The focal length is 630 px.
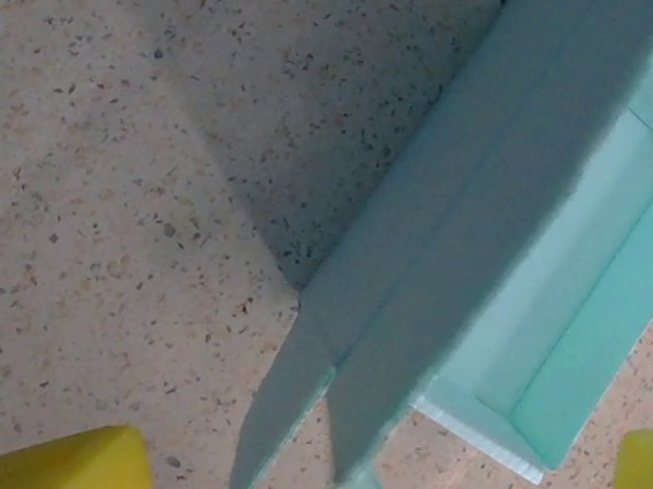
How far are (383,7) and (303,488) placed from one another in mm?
187

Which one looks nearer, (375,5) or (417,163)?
(417,163)

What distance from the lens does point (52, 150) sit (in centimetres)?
22.3

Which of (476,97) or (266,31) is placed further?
(266,31)

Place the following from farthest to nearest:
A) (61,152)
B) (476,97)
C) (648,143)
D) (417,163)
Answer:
(648,143) > (61,152) > (417,163) > (476,97)

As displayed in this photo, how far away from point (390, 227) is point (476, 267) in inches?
2.98

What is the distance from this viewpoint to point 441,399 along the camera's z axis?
8.54 inches

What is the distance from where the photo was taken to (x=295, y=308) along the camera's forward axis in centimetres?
23.9

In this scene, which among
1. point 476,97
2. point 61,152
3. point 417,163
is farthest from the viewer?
point 61,152

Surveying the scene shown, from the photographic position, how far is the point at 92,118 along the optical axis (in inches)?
8.84

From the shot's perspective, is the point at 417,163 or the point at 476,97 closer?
the point at 476,97

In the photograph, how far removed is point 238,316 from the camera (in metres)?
0.236

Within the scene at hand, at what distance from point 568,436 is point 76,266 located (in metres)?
0.184

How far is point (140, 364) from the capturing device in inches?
9.16

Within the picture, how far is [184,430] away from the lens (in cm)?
23.6

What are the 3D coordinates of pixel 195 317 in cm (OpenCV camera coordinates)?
(-4.8, 2.7, 23.4)

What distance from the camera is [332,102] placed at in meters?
0.235

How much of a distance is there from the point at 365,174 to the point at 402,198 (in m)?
0.050

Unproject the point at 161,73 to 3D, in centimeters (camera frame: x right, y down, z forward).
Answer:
(-5.9, -6.1, 22.6)

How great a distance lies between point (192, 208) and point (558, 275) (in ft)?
0.483

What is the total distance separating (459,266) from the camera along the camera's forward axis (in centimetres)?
11.4

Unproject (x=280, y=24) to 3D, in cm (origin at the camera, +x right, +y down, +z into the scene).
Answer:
(-1.7, -8.1, 23.1)

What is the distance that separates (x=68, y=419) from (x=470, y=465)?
0.155 metres
